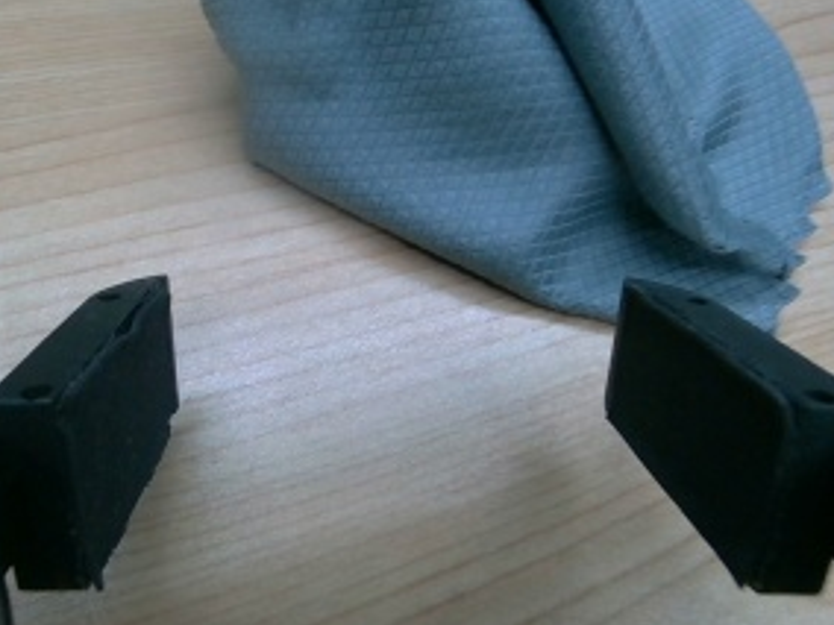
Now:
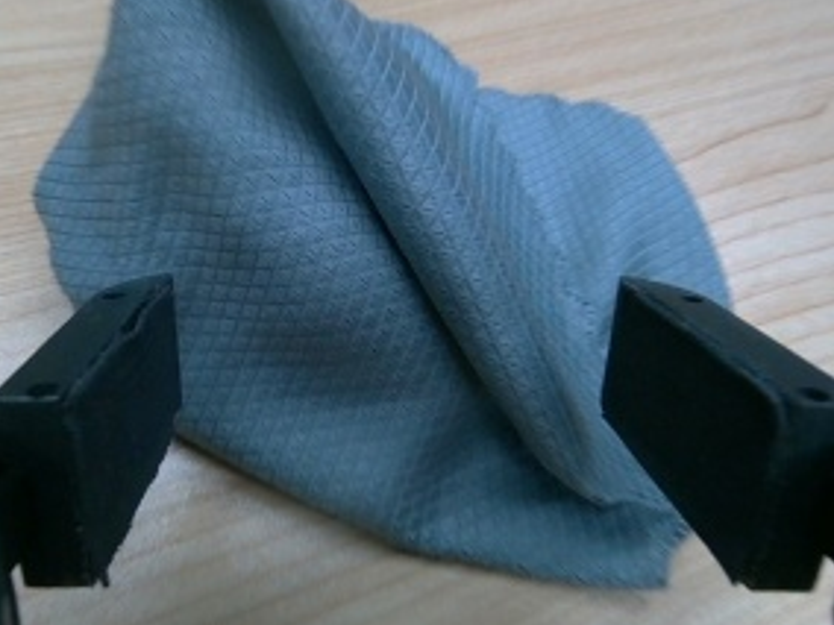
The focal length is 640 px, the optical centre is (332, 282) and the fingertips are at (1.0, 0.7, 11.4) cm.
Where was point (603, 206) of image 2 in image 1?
[700, 46]
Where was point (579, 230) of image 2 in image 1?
[680, 64]
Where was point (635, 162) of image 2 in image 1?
[728, 14]
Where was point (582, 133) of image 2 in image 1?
out of view
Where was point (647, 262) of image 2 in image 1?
[742, 94]
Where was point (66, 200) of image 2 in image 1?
out of view
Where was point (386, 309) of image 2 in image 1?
[538, 71]
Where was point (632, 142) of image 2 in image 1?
out of view
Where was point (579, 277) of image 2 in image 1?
[683, 99]
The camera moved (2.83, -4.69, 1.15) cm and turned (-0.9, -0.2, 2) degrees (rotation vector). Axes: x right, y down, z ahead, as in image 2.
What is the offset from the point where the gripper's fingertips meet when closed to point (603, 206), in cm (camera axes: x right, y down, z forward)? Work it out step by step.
Match in image 1: (700, 46)
Lens distortion: small
With the camera's turn undone = (700, 46) rotated by (0.9, 0.2, -2) degrees = (697, 21)
Shift in y = 21 - 206 = -185 px
Pixels from centre = 21 - 282 = -261 px
Depth = (focal length × move down - pixels from centre × move ahead) / shift = (640 × (-4.69) - (-261) × 1.15) / (-185) = (-3001.6 - (-300.15)) / (-185) = -2701.45 / (-185) = 14.6 cm
Right of the camera = (x - centre x) × depth / focal length = (603 - 332) × 14.6 / 640 = 6.2 cm
Down from the camera = (y - centre y) × depth / focal length = (206 - 282) × 14.6 / 640 = -1.7 cm
From the fingertips = (right, down, depth) - fingertips = (6.2, -1.7, 14.6) - (1.0, 0.7, 11.4) = (5.2, -2.4, 3.2) cm
Between the fingers? no
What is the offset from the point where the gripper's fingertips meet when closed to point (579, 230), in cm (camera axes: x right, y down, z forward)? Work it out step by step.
Match in image 1: (680, 64)
Lens distortion: small
With the camera's turn undone = (680, 64) rotated by (0.9, 0.2, -2) degrees = (677, 40)
Shift in y = 40 - 230 = -190 px
Pixels from centre = 40 - 282 = -242 px
Depth = (focal length × move down - pixels from centre × move ahead) / shift = (640 × (-4.69) - (-242) × 1.15) / (-190) = (-3001.6 - (-278.3)) / (-190) = -2723.3 / (-190) = 14.3 cm
Right of the camera = (x - centre x) × depth / focal length = (579 - 332) × 14.3 / 640 = 5.5 cm
Down from the camera = (y - centre y) × depth / focal length = (230 - 282) × 14.3 / 640 = -1.2 cm
From the fingertips = (right, down, depth) - fingertips = (5.5, -1.2, 14.3) - (1.0, 0.7, 11.4) = (4.5, -1.9, 2.9) cm
Between the fingers? no
